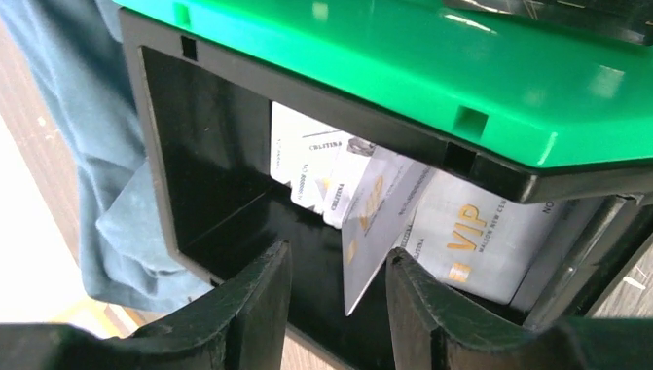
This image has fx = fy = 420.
Which is the more faraway one, the black tray near <163, 162> or pixel <173, 18>?
Answer: black tray near <163, 162>
From the camera's point of view, which is nearer: pixel <323, 89> or pixel <71, 37>?
Answer: pixel <323, 89>
distance camera pixel <234, 234>
(Unit: centimetres)
Answer: 21.9
